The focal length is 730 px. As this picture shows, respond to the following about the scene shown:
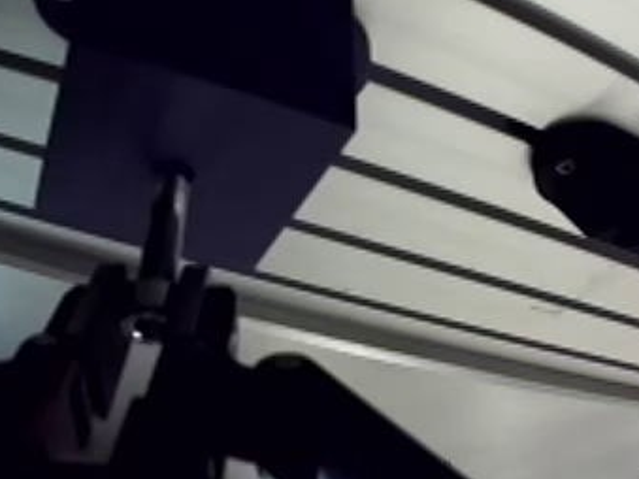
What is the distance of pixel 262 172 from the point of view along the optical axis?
196 millimetres

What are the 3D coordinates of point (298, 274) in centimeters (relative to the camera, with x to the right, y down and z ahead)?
(-1.1, 1.8, 37.3)

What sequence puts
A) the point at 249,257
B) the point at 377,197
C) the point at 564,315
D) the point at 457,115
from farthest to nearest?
the point at 564,315 > the point at 377,197 > the point at 457,115 > the point at 249,257

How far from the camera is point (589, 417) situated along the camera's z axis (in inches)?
19.99

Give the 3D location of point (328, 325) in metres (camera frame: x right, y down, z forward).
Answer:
(0.005, 0.049, 0.410)

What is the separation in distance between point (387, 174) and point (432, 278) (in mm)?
83

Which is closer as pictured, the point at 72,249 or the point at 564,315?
the point at 72,249

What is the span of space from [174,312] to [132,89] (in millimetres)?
57

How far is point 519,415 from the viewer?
1.659 ft

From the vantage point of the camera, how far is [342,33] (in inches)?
7.88

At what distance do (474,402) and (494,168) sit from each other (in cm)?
23.4

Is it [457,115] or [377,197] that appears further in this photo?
[377,197]

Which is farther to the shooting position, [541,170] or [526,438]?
[526,438]

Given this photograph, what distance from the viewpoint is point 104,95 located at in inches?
6.77

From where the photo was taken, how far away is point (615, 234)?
0.274 metres

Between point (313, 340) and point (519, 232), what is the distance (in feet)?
0.442

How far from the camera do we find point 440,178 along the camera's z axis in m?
0.305

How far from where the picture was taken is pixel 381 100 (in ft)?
0.885

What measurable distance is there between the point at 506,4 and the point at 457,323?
225mm

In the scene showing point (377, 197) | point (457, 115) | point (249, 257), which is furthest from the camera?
point (377, 197)

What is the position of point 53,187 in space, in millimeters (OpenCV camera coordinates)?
(-78, -15, 202)

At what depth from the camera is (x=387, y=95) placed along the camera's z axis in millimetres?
267

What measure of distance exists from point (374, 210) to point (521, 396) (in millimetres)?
222
